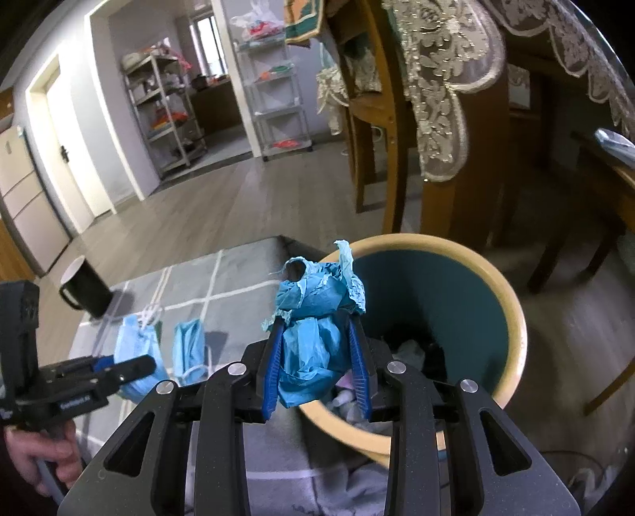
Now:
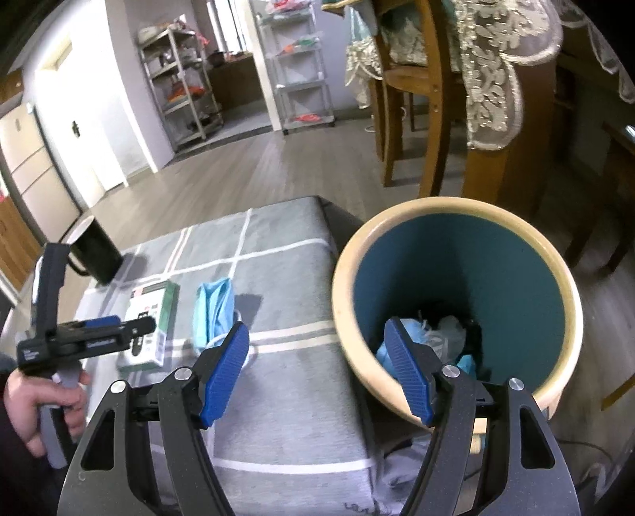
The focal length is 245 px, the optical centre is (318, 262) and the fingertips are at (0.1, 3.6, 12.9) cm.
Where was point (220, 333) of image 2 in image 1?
[193, 365]
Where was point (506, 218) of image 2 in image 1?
[452, 249]
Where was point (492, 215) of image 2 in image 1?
[439, 248]
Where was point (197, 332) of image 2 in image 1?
[175, 364]
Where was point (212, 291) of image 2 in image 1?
[186, 329]
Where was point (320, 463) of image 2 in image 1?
[272, 470]
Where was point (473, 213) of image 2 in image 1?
[421, 248]
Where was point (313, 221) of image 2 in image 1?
[273, 262]
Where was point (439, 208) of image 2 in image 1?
[389, 245]
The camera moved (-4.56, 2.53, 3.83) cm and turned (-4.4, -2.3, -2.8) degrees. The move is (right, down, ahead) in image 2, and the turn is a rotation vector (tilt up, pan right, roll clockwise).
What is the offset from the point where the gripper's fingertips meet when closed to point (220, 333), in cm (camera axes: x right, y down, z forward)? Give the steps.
Same point in image 1: (193, 365)
Lens distortion: too large to triangulate
Depth ~ 21.5 cm
Right of the camera ~ -9.4 cm
Down from the camera ~ 6.8 cm
Offset = (right, down, depth) - fingertips = (-9.4, 6.8, 21.5) - (0.1, 3.6, 12.9) = (-9.5, 3.2, 8.6) cm
Would the fingertips close on that exact spot? no
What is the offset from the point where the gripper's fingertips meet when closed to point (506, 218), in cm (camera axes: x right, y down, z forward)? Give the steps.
Same point in image 1: (452, 249)
Lens distortion: too large to triangulate
Depth ~ 22.6 cm
Right of the camera ~ 22.6 cm
Down from the camera ~ -5.3 cm
Offset = (right, down, depth) - fingertips = (22.6, -5.3, 22.6) - (0.1, 3.6, 12.9) = (22.5, -8.9, 9.7) cm
Would the fingertips close on that exact spot? no
